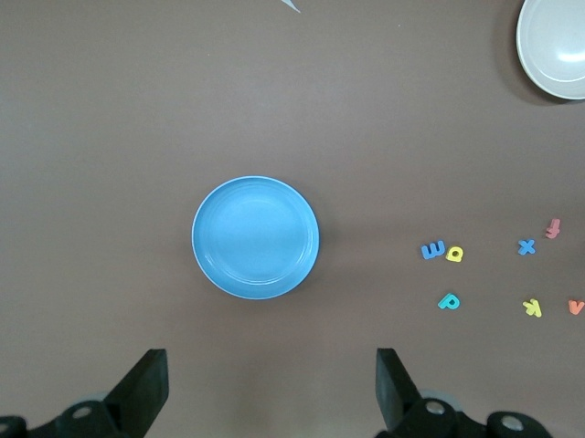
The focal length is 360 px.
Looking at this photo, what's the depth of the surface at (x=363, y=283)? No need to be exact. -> 59 cm
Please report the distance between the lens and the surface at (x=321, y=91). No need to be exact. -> 54 cm
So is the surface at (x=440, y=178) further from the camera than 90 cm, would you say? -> No
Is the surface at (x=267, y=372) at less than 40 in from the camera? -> Yes
